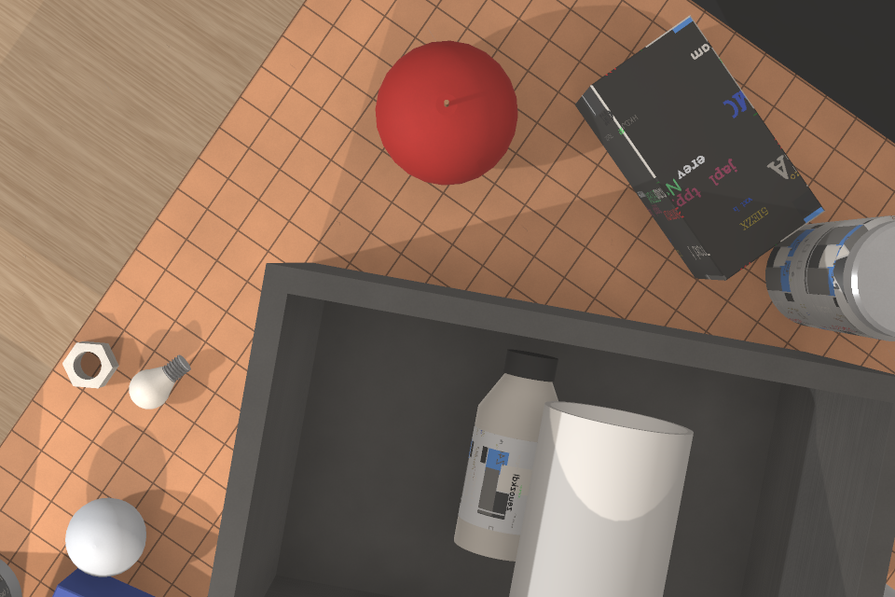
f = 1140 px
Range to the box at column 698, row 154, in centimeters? 59.9
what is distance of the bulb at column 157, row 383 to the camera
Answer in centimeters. 65.9
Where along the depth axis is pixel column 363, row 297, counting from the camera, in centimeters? 50.8
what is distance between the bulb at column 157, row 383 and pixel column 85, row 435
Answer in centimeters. 6.2
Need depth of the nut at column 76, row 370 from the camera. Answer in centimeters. 67.0
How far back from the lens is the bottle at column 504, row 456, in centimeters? 62.8
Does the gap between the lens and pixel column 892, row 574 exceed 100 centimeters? no
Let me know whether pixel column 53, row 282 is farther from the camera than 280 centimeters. no
